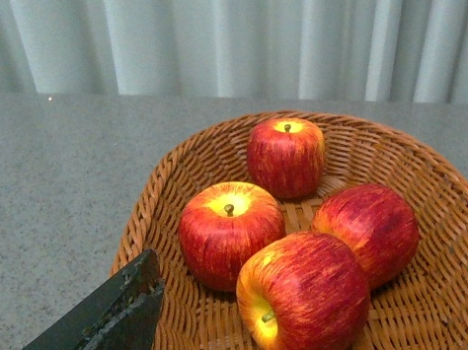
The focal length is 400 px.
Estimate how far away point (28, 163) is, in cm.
44.4
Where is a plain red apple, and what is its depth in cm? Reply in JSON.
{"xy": [303, 293], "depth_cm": 19.2}
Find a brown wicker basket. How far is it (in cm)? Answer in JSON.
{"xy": [428, 345], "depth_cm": 23.5}
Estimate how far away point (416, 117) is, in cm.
58.6
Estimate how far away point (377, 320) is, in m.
0.252
